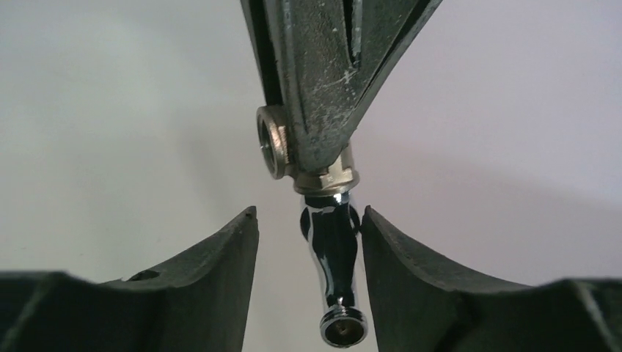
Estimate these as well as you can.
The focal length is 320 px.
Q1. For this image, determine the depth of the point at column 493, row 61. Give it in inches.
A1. About 23 inches

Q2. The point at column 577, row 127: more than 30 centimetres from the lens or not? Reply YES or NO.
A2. YES

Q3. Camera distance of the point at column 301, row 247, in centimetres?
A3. About 61 centimetres

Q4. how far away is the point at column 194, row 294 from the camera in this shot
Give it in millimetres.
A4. About 63 millimetres

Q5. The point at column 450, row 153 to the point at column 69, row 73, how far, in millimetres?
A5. About 650 millimetres

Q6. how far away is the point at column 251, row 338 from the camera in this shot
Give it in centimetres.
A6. About 44 centimetres

